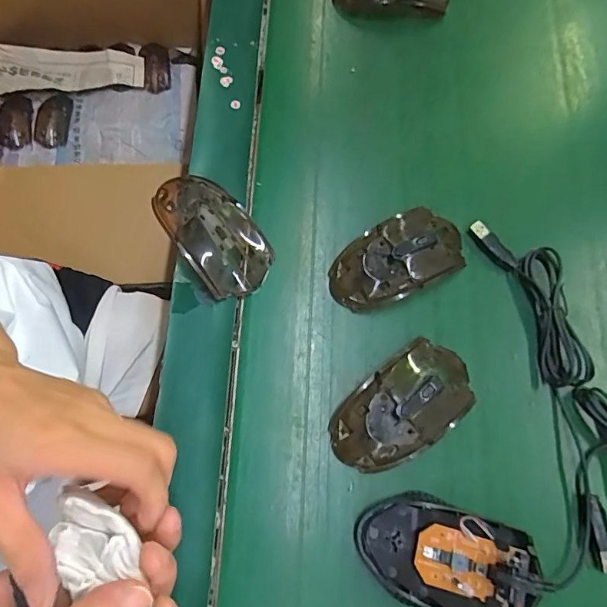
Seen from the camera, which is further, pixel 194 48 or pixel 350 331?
pixel 194 48

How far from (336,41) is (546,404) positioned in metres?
0.355

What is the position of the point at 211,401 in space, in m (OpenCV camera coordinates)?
(-0.066, 0.069, 0.317)

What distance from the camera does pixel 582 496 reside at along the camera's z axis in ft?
1.118

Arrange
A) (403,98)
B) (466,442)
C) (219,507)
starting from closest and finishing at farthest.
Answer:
(219,507), (466,442), (403,98)

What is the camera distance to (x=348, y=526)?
315mm

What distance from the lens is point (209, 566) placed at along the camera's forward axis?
29.6cm

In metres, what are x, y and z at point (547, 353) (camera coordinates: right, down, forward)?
(0.179, 0.037, 0.366)

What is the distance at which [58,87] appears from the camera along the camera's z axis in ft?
2.576

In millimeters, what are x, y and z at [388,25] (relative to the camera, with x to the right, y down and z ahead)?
(78, -263, 441)

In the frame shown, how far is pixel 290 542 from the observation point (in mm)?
306

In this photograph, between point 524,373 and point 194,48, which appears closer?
point 524,373

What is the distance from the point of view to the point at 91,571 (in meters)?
0.226

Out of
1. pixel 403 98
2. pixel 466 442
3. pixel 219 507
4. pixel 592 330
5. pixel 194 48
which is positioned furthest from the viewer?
pixel 194 48

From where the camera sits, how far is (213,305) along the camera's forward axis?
34.3cm

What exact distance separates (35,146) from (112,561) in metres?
0.786

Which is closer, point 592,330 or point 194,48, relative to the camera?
point 592,330

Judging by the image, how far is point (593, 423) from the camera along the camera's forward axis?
1.192ft

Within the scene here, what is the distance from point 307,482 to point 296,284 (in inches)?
5.63

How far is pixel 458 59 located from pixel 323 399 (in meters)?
0.341

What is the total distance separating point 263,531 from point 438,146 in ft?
1.119

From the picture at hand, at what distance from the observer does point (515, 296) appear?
382 mm

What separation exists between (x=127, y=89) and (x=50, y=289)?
510 mm
